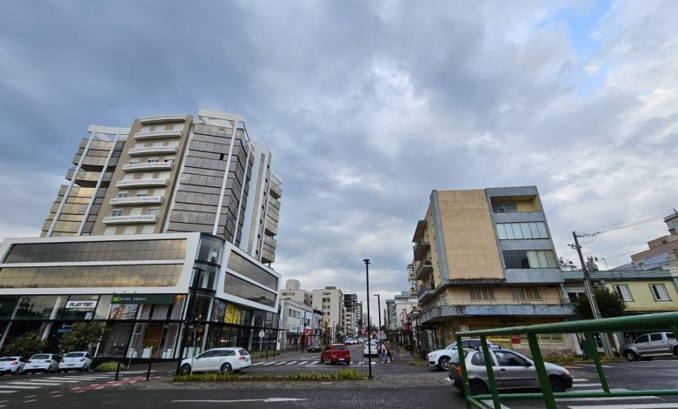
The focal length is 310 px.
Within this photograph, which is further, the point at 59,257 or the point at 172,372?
the point at 59,257

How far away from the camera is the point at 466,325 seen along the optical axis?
104 ft

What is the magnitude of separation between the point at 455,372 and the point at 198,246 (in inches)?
1243

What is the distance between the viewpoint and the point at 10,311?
35.4 meters

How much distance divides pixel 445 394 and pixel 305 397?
5478 mm

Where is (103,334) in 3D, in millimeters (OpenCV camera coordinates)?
(-22800, 12555, 30219)

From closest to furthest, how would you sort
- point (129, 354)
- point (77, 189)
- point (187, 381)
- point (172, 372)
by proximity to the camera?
point (187, 381)
point (172, 372)
point (129, 354)
point (77, 189)

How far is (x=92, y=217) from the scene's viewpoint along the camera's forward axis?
49.1 meters

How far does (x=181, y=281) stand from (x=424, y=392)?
29388 millimetres

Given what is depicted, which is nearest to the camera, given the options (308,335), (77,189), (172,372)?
(172,372)

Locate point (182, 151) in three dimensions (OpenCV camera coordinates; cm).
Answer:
(-2574, -867, 5159)

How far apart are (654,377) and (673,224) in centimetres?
6854

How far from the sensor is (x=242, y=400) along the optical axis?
11938 millimetres

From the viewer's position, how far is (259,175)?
205 ft

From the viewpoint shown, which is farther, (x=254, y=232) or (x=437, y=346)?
(x=254, y=232)

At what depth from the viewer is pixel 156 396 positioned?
13.2 metres

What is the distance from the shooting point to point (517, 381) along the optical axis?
6.23 metres

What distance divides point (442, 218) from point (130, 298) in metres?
35.3

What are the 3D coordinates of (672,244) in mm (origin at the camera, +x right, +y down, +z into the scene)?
(45927, 5569, 43094)

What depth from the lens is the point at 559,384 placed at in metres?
8.05

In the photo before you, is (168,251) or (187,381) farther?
(168,251)

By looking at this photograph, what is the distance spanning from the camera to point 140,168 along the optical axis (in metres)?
49.5

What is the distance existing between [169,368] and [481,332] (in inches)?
1206
